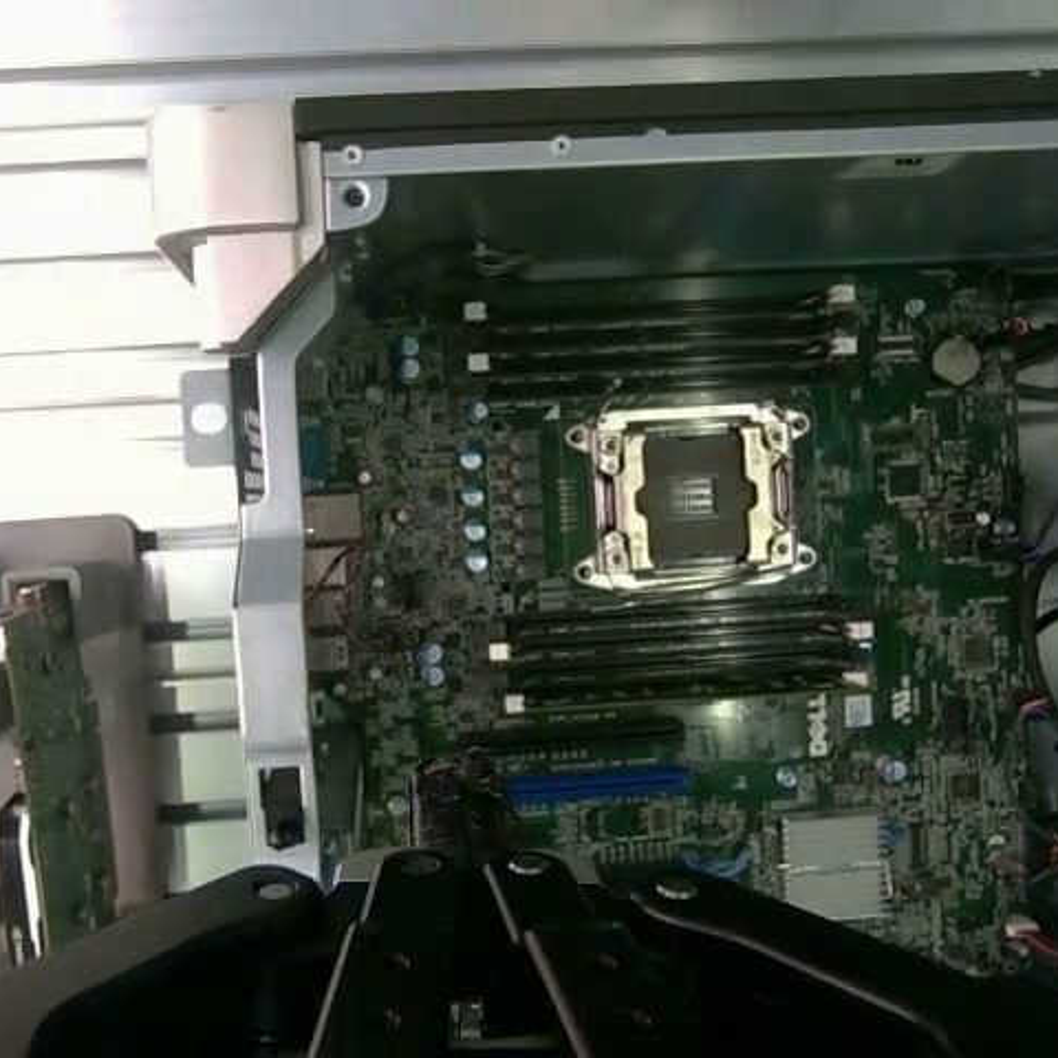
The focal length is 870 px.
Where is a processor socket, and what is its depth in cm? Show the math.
Pixel: (695, 497)
Edges: (594, 502), (792, 493)
Span in pixels = sqrt((792 - 594)**2 + (502 - 493)**2) = 198 px
True span ~ 8.3 cm
Depth = focal length * true span / span in pixels = 870 * 8.3 / 198 = 36.5 cm
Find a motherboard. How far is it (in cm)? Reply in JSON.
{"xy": [662, 545], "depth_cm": 35.9}
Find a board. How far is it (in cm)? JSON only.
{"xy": [907, 457], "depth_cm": 36.3}
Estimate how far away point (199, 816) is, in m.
0.378
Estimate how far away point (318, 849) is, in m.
0.212
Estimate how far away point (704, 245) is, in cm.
32.4
